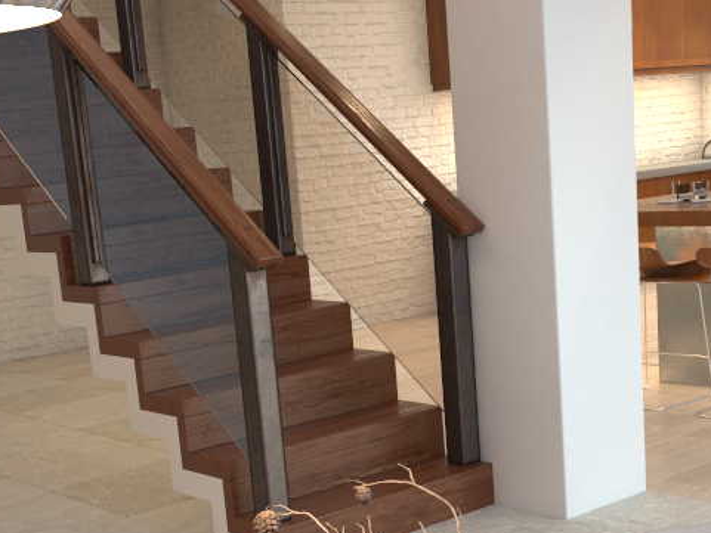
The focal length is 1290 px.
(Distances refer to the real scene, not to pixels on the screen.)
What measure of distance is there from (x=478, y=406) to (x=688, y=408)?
1.72 m

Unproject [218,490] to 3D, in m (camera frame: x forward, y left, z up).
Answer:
(4.35, 0.47, -0.77)

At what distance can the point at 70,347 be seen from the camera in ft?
31.8

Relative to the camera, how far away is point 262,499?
13.7 feet

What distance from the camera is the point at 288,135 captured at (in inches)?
210

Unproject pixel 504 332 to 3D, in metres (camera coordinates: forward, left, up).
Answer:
(4.62, -0.53, -0.24)

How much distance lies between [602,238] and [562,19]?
748 millimetres

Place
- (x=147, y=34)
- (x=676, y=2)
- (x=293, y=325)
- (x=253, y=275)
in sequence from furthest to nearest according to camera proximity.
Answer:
1. (x=676, y=2)
2. (x=147, y=34)
3. (x=293, y=325)
4. (x=253, y=275)

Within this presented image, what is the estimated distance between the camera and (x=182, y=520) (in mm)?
4866

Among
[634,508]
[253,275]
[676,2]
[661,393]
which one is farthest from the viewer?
[676,2]

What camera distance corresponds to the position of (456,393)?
4713 millimetres

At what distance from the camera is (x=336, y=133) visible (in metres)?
5.11

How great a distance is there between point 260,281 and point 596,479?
4.74 ft

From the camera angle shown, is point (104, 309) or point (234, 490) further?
point (104, 309)

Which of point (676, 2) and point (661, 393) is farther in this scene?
point (676, 2)

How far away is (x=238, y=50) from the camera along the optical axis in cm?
553

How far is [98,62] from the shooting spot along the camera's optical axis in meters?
4.62

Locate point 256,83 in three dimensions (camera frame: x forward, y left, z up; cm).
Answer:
(540, 41, 74)

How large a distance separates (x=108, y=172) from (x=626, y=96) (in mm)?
1844

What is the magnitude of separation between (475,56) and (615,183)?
66 centimetres

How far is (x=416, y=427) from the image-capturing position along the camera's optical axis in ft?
15.9

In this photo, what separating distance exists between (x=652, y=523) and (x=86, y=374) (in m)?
5.00

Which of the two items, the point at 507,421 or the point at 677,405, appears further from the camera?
the point at 677,405
